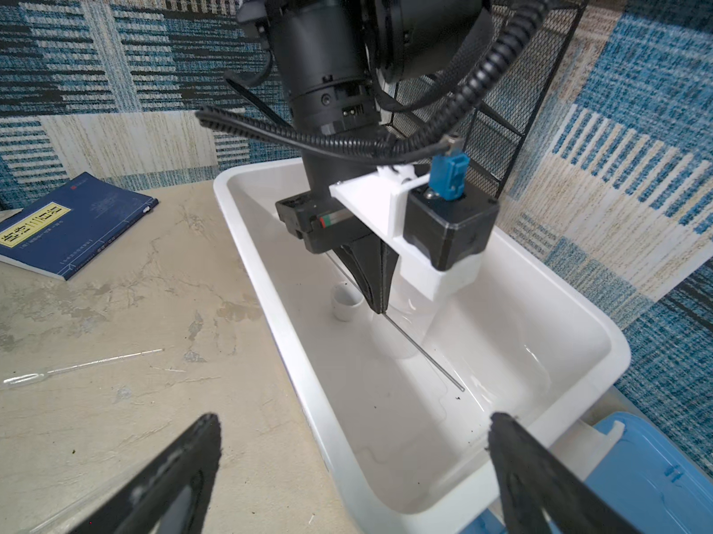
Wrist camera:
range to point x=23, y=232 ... 418 mm.
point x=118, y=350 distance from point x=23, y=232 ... 247 mm.
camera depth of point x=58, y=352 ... 335 mm.
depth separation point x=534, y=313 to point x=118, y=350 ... 60 mm.
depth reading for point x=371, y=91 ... 185 mm.
